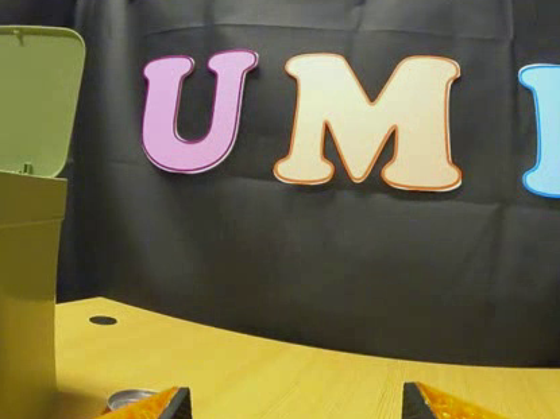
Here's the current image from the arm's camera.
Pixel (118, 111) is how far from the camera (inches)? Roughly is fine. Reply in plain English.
Pixel (118, 111) lies at roughly 41 in from the camera.

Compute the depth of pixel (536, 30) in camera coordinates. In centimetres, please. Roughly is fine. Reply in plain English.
Measured from the camera, pixel (536, 30) is 71 cm away.

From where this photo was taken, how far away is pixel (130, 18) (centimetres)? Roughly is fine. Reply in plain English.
From the viewpoint of this photo, pixel (130, 18) is 106 cm away.

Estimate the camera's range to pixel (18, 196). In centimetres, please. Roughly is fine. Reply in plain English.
The camera sees pixel (18, 196) at a depth of 29 cm.

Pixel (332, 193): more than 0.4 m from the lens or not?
Yep.

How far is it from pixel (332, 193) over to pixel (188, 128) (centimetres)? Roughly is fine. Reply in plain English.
Measured in 3D, the distance from pixel (332, 193) to pixel (188, 128) is 37 cm.

